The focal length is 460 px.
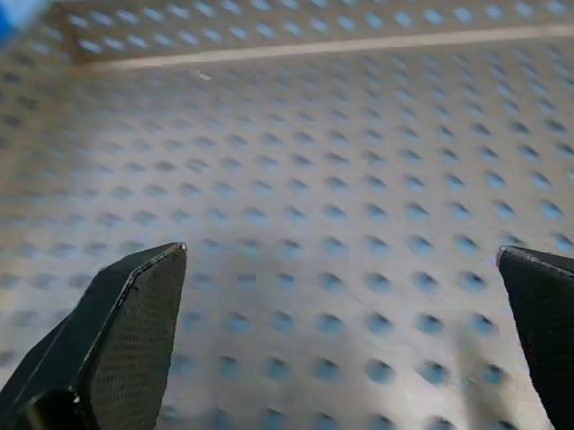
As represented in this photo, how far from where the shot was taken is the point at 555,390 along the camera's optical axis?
0.079 m

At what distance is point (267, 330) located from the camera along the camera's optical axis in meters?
0.142

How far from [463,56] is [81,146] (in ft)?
0.628

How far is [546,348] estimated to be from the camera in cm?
8.3

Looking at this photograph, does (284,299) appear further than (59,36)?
No

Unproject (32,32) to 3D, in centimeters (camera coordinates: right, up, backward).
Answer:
(-13.2, 9.5, -23.3)

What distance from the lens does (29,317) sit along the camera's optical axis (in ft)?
0.512

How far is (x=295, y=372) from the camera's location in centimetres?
13.2

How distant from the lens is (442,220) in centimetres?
16.3

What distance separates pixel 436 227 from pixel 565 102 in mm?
93

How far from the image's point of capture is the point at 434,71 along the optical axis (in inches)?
8.71

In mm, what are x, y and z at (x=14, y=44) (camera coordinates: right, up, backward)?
(-135, 84, -223)

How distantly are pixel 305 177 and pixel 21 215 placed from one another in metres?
0.120

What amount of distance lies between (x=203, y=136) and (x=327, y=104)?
60 mm

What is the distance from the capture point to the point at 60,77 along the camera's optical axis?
25.2 centimetres

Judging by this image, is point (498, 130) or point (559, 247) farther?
point (498, 130)

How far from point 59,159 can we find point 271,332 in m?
0.138

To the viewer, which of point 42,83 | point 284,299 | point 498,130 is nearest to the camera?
point 284,299

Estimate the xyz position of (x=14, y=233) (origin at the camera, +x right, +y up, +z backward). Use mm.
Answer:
(-110, -7, -183)

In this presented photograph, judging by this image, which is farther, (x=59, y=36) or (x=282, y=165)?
(x=59, y=36)

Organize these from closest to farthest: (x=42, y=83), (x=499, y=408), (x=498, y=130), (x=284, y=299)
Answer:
(x=499, y=408) < (x=284, y=299) < (x=498, y=130) < (x=42, y=83)

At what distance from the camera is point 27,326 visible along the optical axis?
0.504 ft

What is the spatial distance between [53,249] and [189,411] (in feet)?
0.294
